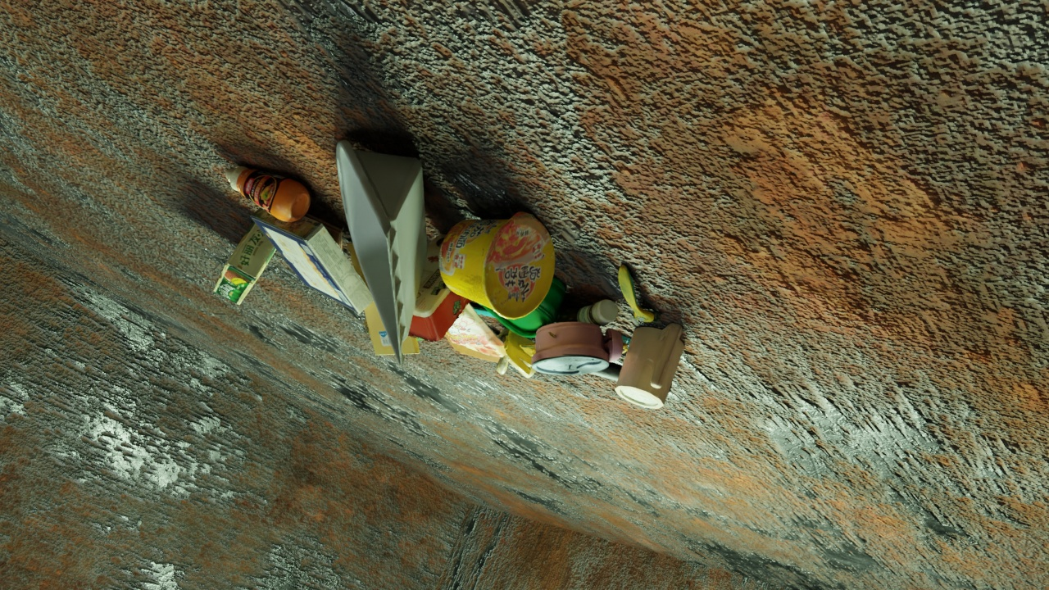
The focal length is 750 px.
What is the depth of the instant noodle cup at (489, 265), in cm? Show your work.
Opposite edges: (439, 265), (555, 265)
Actual size ≈ 16.0 cm
Size in pixels = 555 − 439 = 116 px
Distance = focal length × actual size / size in pixels = 750 × 16.0 / 116 = 103.4 cm
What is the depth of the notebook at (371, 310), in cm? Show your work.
Opposite edges: (345, 245), (419, 353)
Actual size ≈ 22.5 cm
Size in pixels = √((419 − 345)² + (353 − 245)²) = 131 px
Distance = focal length × actual size / size in pixels = 750 × 22.5 / 131 = 128.8 cm
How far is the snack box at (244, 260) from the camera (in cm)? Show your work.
Opposite edges: (264, 234), (223, 297)
Actual size ≈ 14.8 cm
Size in pixels = √((264 − 223)² + (297 − 234)²) = 75 px
Distance = focal length × actual size / size in pixels = 750 × 14.8 / 75 = 148.0 cm
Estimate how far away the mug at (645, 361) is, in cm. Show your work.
Opposite edges: (670, 323), (641, 407)
Actual size ≈ 13.7 cm
Size in pixels = √((670 − 641)² + (407 − 323)²) = 89 px
Distance = focal length × actual size / size in pixels = 750 × 13.7 / 89 = 115.4 cm
